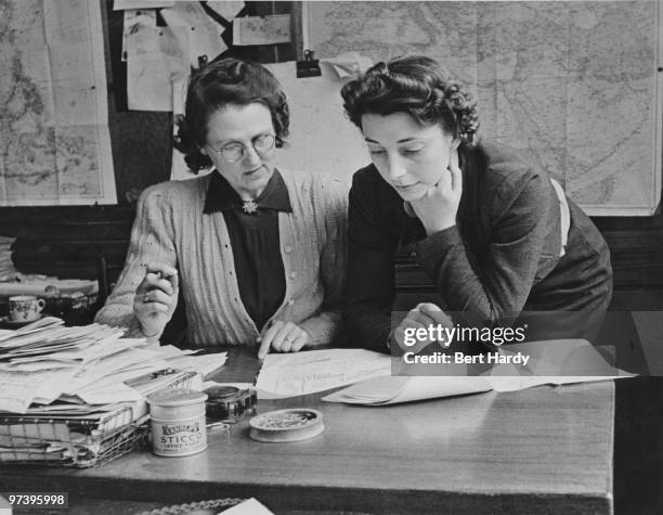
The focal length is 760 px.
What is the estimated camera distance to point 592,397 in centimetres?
103

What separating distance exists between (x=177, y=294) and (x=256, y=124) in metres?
0.36

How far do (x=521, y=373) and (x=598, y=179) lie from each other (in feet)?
2.73

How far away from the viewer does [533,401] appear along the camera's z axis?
3.36 feet

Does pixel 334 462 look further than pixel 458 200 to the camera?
No

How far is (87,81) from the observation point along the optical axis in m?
2.11

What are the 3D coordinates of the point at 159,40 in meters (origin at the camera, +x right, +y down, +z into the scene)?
(-0.46, -0.58, 2.03)

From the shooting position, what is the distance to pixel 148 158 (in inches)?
81.9

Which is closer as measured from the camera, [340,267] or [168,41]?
[340,267]

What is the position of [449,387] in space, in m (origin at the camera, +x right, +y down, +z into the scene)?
(0.16, 0.18, 1.04)

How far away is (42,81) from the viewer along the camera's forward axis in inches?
84.0

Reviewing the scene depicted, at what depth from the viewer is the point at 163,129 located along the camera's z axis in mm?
2059

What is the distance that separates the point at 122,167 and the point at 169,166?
0.14 metres

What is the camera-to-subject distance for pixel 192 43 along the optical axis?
2008 millimetres

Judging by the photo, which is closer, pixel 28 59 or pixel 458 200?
pixel 458 200

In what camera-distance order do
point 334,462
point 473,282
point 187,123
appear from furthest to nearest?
point 187,123 → point 473,282 → point 334,462

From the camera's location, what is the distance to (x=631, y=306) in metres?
1.86

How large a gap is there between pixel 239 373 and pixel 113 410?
0.39 meters

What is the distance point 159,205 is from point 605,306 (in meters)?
0.93

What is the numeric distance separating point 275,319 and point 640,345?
2.96 feet

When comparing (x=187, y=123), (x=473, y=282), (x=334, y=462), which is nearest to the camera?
(x=334, y=462)

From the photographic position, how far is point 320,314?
5.13 feet

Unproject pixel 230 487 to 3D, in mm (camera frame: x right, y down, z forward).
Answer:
(-106, 240, 799)
